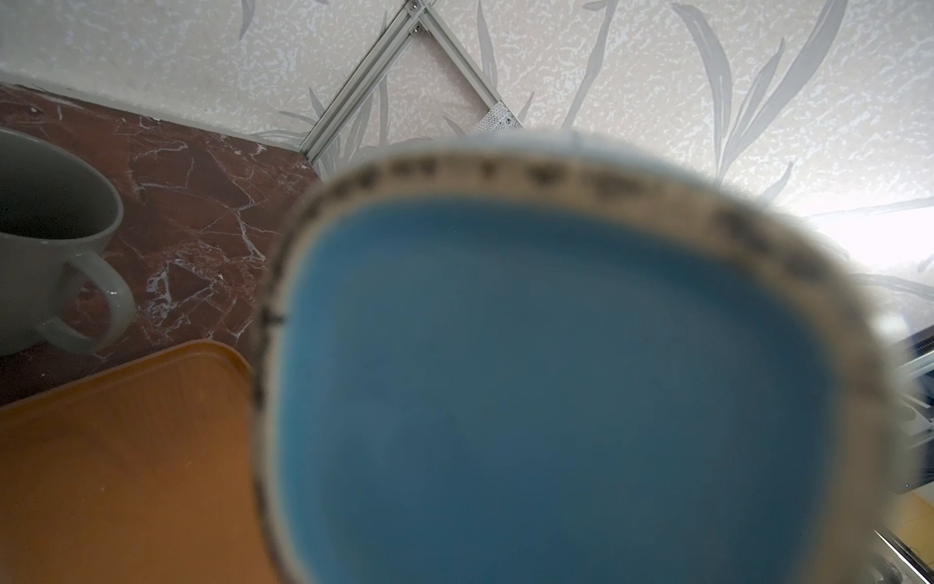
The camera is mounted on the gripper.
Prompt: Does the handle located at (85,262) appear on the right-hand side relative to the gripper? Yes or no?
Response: No

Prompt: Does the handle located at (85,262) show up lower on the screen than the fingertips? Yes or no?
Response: No

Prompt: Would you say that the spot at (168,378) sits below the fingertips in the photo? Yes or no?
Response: No

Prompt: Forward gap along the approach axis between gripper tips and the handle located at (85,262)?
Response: 4.8 inches

